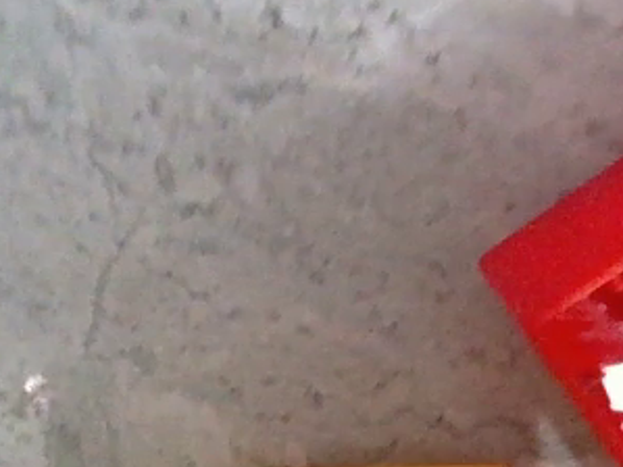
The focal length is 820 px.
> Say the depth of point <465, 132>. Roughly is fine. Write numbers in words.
eighty-one millimetres
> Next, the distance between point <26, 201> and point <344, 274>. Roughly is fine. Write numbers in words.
thirty-two millimetres
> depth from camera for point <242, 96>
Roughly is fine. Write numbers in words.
eighty millimetres
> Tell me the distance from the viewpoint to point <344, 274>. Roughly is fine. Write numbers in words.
eighty-four millimetres
